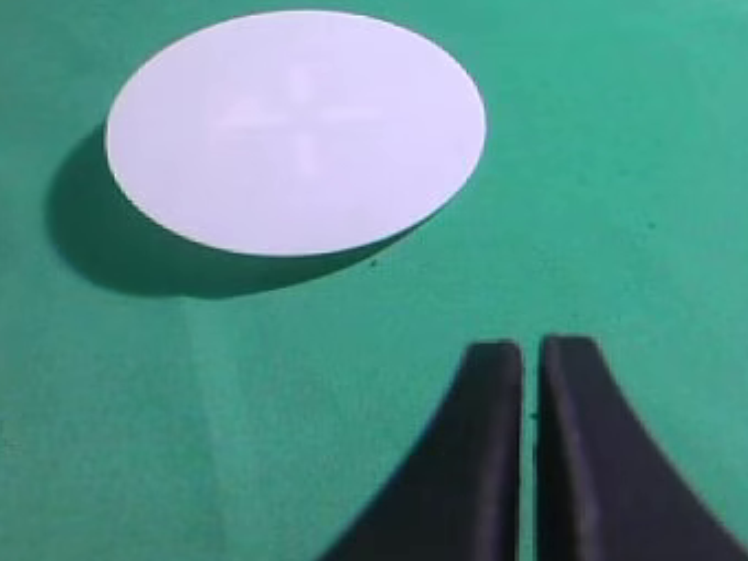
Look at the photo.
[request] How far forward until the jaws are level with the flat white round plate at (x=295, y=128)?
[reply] 22.1 centimeters
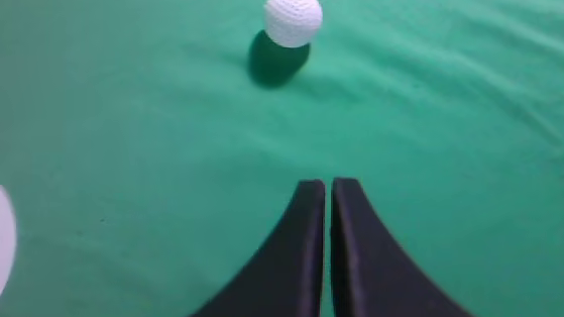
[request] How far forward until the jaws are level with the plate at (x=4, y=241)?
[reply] 12.1 centimeters
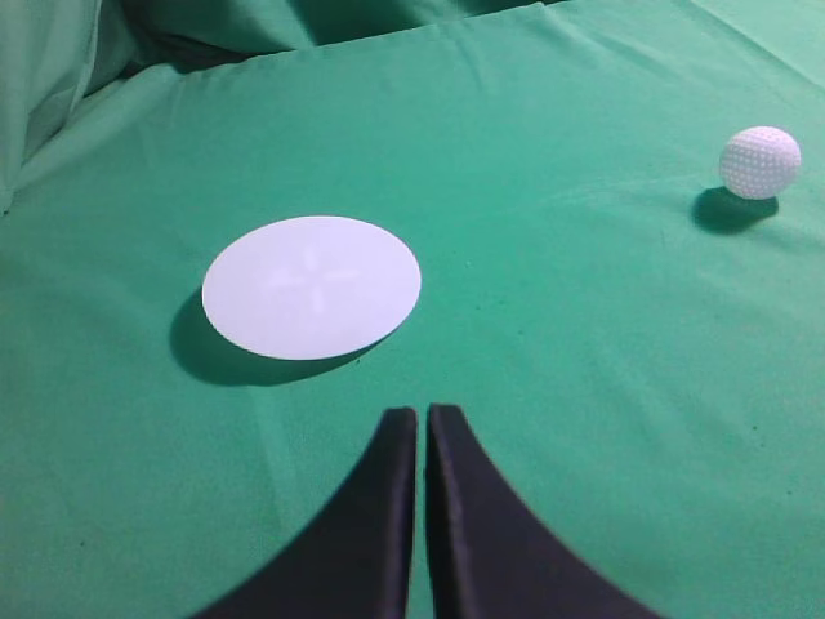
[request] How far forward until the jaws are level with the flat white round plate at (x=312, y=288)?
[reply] 22.1 centimeters
